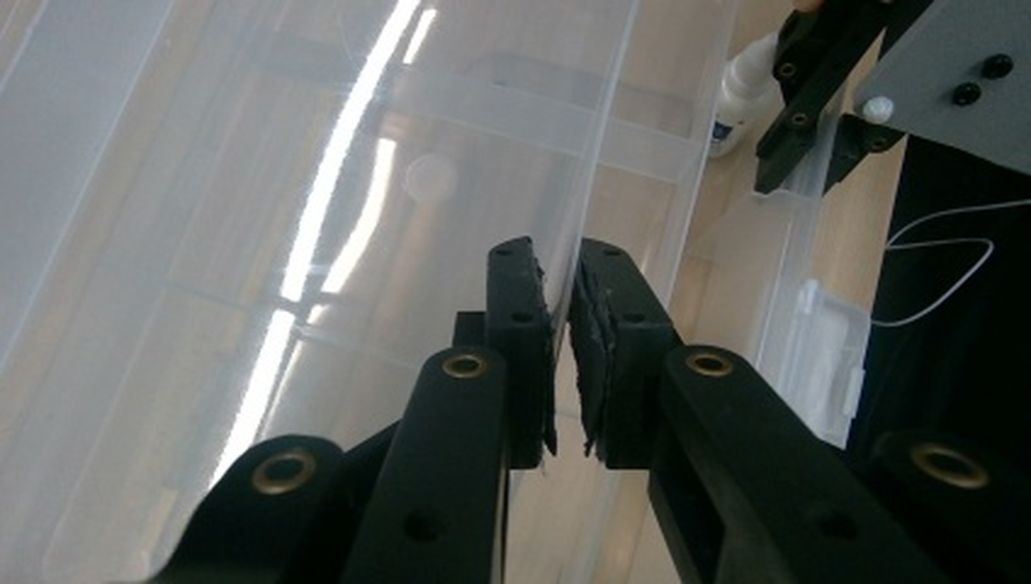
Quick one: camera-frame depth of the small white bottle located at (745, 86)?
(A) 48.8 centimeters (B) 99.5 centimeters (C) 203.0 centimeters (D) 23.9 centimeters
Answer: D
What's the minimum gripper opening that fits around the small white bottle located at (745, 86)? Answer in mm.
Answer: 21 millimeters
